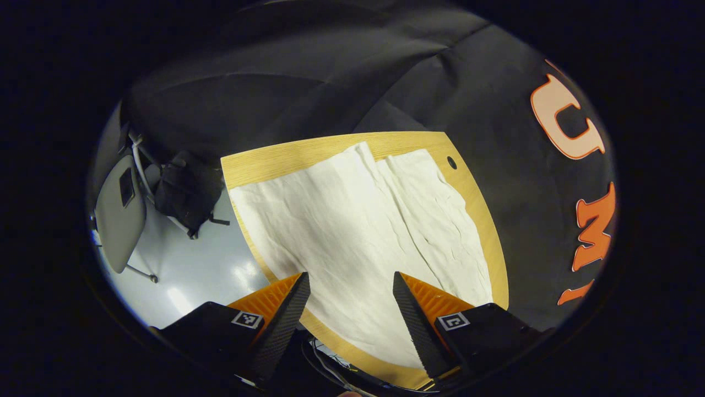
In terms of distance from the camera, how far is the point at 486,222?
1.784 feet

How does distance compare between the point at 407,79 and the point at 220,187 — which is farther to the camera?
the point at 220,187

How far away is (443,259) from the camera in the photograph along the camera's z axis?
33.1cm

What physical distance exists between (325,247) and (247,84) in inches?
23.66

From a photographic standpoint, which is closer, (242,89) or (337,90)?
(242,89)

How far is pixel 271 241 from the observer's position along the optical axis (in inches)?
8.08

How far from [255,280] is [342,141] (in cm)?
96.7

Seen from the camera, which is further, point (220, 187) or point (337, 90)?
point (220, 187)

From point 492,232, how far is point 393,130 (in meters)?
0.66

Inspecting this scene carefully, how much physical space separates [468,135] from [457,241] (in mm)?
517

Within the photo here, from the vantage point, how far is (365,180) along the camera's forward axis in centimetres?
31.0

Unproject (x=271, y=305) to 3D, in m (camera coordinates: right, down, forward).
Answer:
(-0.050, 0.074, 0.085)

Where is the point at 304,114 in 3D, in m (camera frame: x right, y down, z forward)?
(-0.185, -0.393, 0.599)

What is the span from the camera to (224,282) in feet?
2.35

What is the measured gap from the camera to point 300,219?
0.24 metres

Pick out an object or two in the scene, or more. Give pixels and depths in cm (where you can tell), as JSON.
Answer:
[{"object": "white trousers", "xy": [352, 232], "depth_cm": 26.8}, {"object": "chair", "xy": [118, 214]}, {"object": "wooden bench", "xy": [276, 160], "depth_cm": 25.7}, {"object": "floor", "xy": [187, 270]}]

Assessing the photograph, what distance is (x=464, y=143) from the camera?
1.978 feet

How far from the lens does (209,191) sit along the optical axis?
2.347 ft
